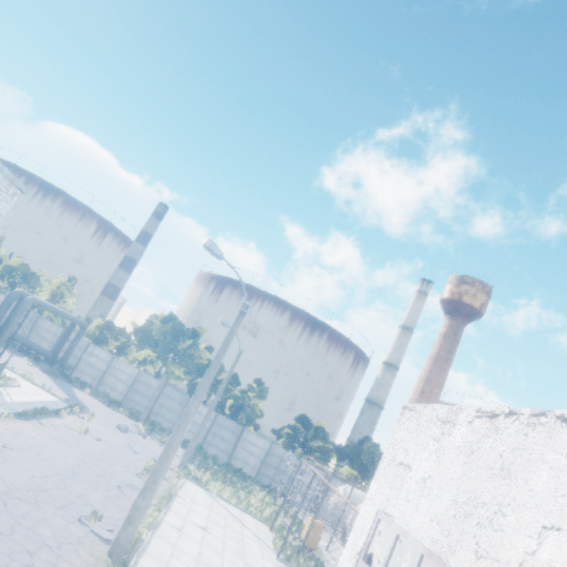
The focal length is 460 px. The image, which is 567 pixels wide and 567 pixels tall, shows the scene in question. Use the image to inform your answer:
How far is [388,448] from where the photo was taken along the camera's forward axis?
1298cm

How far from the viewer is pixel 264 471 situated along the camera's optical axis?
43.2 meters

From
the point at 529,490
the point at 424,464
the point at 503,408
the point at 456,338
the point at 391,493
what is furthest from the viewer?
the point at 456,338

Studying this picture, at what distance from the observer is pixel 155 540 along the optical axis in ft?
54.9

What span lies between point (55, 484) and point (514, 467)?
15.7 meters

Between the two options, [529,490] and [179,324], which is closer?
[529,490]

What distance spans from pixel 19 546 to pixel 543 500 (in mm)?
12033

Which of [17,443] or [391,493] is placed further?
[17,443]

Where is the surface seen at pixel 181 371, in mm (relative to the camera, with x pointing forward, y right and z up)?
(45747, -10597, -8933)

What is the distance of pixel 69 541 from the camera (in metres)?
13.1

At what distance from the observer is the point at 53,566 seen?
1146 cm

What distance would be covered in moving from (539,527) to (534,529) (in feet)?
0.28

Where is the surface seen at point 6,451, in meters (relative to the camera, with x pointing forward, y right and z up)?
(16.78, -10.73, -6.50)

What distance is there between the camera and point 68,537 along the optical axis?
43.5ft

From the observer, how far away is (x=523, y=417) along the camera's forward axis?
26.4 feet

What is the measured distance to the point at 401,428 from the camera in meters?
12.8

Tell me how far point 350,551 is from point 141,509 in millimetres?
6392

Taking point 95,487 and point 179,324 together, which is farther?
point 179,324

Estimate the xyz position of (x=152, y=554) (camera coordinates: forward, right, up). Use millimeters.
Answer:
(15449, -4545, -9250)

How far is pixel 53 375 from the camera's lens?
3788 cm

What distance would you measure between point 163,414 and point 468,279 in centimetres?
6041

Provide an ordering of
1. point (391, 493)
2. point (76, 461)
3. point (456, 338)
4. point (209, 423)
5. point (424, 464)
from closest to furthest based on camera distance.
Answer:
point (424, 464) → point (391, 493) → point (76, 461) → point (209, 423) → point (456, 338)

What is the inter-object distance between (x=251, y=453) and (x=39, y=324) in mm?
24441
